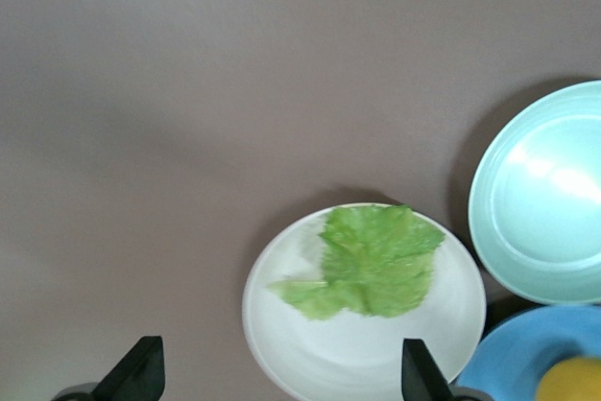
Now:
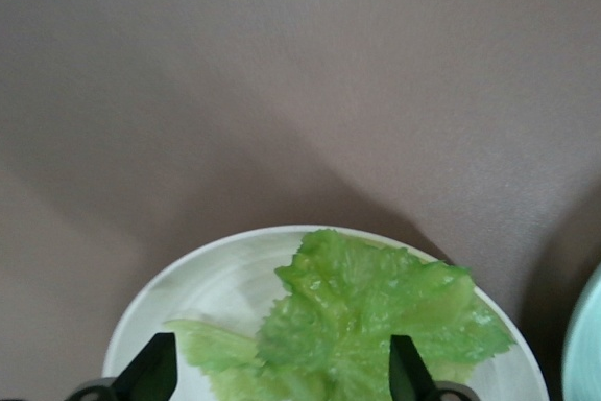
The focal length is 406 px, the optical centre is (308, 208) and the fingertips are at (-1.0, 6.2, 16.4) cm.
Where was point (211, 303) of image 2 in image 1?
[287, 268]
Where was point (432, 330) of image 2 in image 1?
[401, 239]
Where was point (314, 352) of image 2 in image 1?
[350, 273]
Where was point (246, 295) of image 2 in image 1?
[305, 257]
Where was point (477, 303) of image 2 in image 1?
[416, 218]
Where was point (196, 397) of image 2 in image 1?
[293, 324]
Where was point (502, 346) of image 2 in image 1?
[439, 237]
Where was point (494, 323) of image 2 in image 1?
[428, 225]
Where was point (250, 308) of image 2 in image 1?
[309, 263]
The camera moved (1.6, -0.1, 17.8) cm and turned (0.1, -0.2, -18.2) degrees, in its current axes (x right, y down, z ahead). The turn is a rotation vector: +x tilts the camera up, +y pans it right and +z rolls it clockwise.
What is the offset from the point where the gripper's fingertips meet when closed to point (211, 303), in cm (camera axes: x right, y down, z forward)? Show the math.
Match in image 1: (287, 268)
Lens distortion: small
Without the rotation = (287, 268) rotated by (-0.1, 0.2, 18.2) degrees = (271, 259)
Shift in x = 271 - 211 = 60 px
Pixels from centre = 271 - 308 = -37 px
Depth = (focal length * move right - pixels from centre * move ahead) / shift = (406 * 1.6 - (-37) * 17.8) / 60 = (649.6 - (-658.6)) / 60 = 1308.2 / 60 = 21.8 cm
Right of the camera = (x - centre x) * depth / focal length = (211 - 308) * 21.8 / 406 = -5.2 cm
Down from the camera = (y - centre y) * depth / focal length = (303 - 208) * 21.8 / 406 = 5.1 cm
Offset = (right, down, depth) - fingertips = (-5.2, 5.1, 21.8) - (-1.0, 6.2, 16.4) = (-4.2, -1.1, 5.4) cm
Between the fingers? no
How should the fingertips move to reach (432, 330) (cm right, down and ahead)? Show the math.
Match in image 1: (401, 239)
Lens distortion: small
Without the rotation = (401, 239) rotated by (-0.1, 0.2, 18.2) degrees = (388, 267)
Shift in y = 267 - 330 = -63 px
Pixels from centre = 267 - 208 = 59 px
Depth = (focal length * move down - pixels from centre * move ahead) / shift = (406 * (-0.1) - 59 * 17.8) / (-63) = (-40.6 - 1050.2) / (-63) = -1090.8 / (-63) = 17.3 cm
Right of the camera = (x - centre x) * depth / focal length = (432 - 308) * 17.3 / 406 = 5.3 cm
Down from the camera = (y - centre y) * depth / focal length = (330 - 208) * 17.3 / 406 = 5.2 cm
Offset = (right, down, depth) - fingertips = (5.3, 5.2, 17.3) - (-1.0, 6.2, 16.4) = (6.3, -1.0, 0.9) cm
Between the fingers? no
